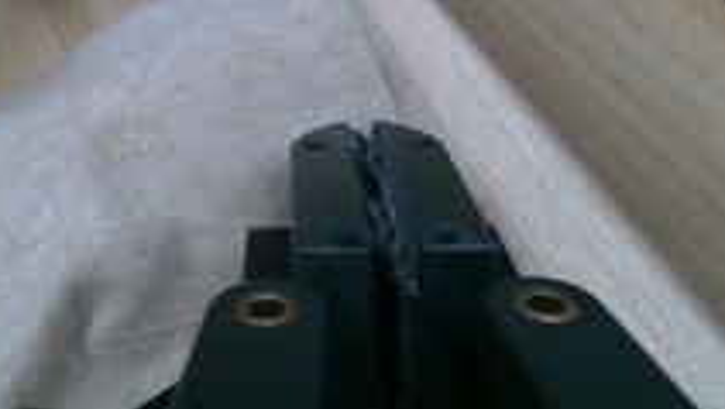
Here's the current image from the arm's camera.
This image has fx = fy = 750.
[INFO] proximity winner the spot at pixel column 348, row 396 vs the spot at pixel column 15, row 39: the spot at pixel column 348, row 396
[INFO] proximity winner the spot at pixel column 53, row 8 vs the spot at pixel column 647, row 383: the spot at pixel column 647, row 383
[INFO] proximity winner the spot at pixel column 97, row 18 vs the spot at pixel column 304, row 266: the spot at pixel column 304, row 266
[INFO] the spot at pixel column 723, row 135 observed depth: 13 cm
